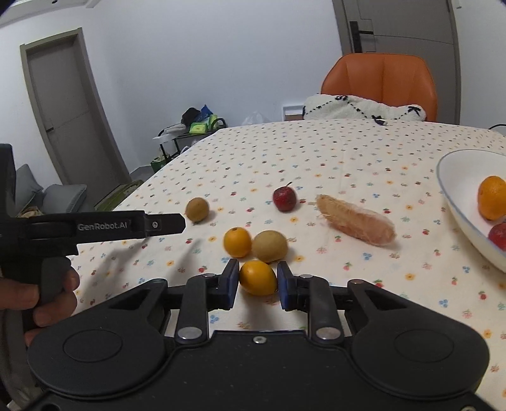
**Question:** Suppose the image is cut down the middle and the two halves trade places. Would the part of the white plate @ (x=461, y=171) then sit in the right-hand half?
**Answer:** no

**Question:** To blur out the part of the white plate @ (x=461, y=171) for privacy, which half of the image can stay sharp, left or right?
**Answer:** left

